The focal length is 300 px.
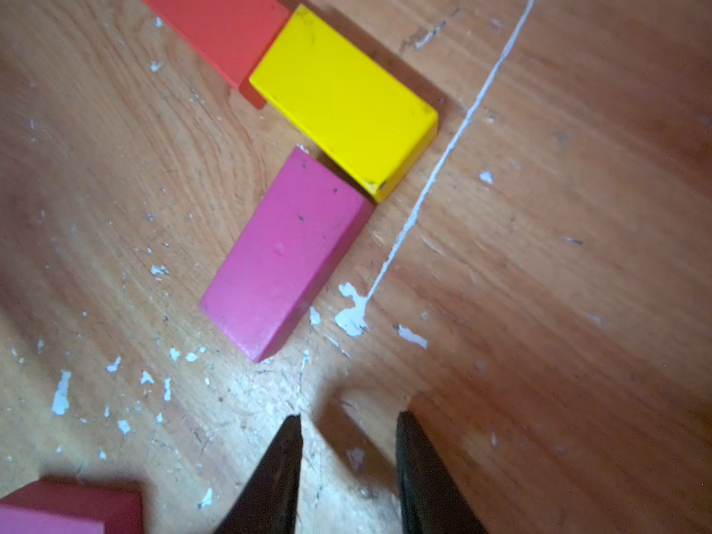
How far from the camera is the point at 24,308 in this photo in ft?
0.48

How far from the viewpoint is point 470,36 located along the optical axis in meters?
0.10

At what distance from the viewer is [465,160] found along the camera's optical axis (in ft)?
0.32

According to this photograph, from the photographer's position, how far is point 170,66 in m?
0.13

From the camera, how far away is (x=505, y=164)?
0.307 feet

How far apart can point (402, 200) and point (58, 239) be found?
16.5cm

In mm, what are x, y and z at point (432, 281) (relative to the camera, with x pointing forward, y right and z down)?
(98, 25, 4)

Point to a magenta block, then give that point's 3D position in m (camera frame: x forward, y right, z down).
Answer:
(286, 254), at (0.093, -0.022, -0.004)

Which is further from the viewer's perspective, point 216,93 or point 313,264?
point 216,93

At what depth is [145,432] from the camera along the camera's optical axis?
125mm

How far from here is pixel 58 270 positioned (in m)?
0.14

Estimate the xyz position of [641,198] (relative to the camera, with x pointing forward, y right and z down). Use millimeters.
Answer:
(85, 80, -18)

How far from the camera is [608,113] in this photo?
0.09m

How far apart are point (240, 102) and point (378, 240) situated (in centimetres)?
7.6

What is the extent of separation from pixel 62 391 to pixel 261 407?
0.10 meters

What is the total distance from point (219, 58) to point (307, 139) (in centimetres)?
3.9

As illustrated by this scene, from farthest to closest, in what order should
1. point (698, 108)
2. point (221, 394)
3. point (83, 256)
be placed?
point (83, 256) → point (221, 394) → point (698, 108)

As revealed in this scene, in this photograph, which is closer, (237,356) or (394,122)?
(394,122)
